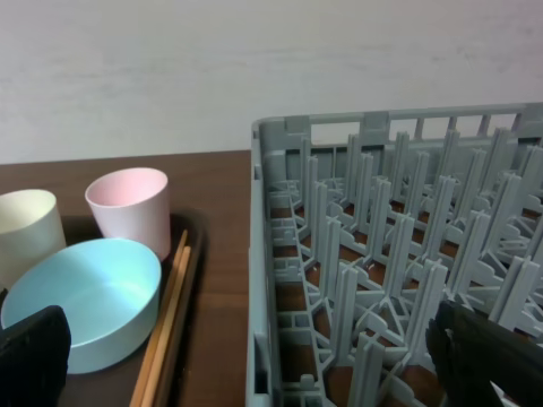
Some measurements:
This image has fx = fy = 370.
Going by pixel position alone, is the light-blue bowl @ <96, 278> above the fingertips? Yes.
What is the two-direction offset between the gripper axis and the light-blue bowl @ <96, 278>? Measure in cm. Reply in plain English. It's 13.5cm to the left and 13.2cm down in the gripper's frame.
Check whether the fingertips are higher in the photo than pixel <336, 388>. Yes.
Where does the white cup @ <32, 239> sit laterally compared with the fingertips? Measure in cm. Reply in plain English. Best guess: 17.9cm to the left.
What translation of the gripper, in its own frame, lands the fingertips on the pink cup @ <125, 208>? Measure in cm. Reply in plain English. The hand-frame displacement from the fingertips to the pink cup @ <125, 208> is 10.3cm to the left, 6.5cm down and 21.3cm forward.
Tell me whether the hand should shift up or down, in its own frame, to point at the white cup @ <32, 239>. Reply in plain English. In the end effector's frame, pointing straight at the white cup @ <32, 239> requires the gripper to move down.
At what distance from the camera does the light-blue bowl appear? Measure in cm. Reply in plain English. Approximately 33.5cm.
